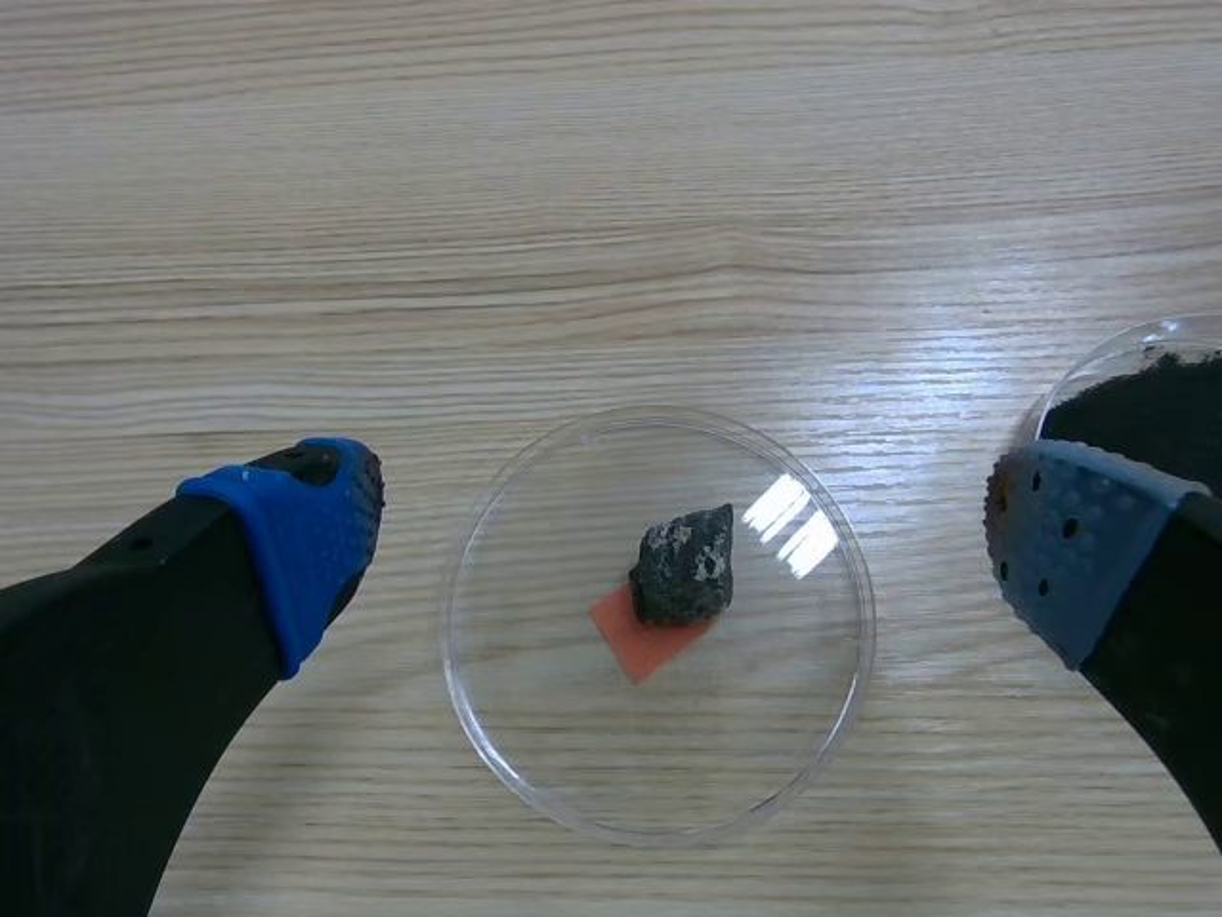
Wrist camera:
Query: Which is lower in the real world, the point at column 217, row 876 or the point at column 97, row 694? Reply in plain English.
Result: Of the point at column 217, row 876 and the point at column 97, row 694, the point at column 217, row 876 is lower.
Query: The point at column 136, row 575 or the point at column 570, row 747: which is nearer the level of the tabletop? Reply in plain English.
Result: Of the point at column 136, row 575 and the point at column 570, row 747, the point at column 570, row 747 is lower.
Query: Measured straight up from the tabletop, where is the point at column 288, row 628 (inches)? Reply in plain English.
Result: Measured up from the tabletop, the point at column 288, row 628 is at 3.1 in.
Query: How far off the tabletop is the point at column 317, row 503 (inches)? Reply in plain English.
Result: The point at column 317, row 503 is 3.2 in above the tabletop.
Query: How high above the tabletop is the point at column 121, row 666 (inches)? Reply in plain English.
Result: Relative to the tabletop, the height of the point at column 121, row 666 is 4.1 in.
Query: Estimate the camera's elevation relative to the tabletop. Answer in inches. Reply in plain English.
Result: The camera is 6.7 in above the tabletop.
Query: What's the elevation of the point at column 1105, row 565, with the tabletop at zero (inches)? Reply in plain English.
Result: The point at column 1105, row 565 is 3.4 in above the tabletop.
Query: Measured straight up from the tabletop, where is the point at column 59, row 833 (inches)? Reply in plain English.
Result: Measured up from the tabletop, the point at column 59, row 833 is at 4.2 in.
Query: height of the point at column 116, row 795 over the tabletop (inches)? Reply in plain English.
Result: Measured up from the tabletop, the point at column 116, row 795 is at 3.9 in.
